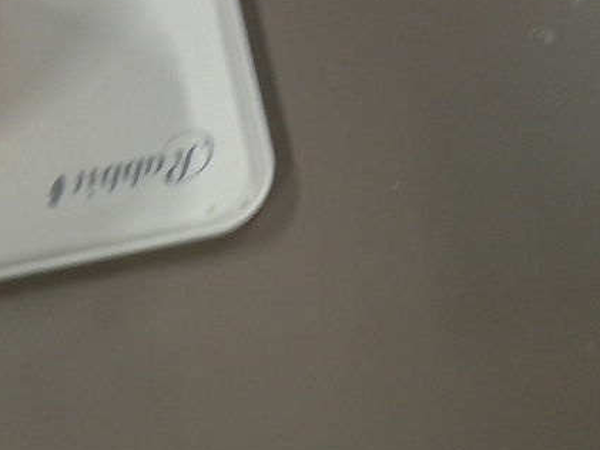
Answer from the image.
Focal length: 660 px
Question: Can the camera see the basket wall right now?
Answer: No.

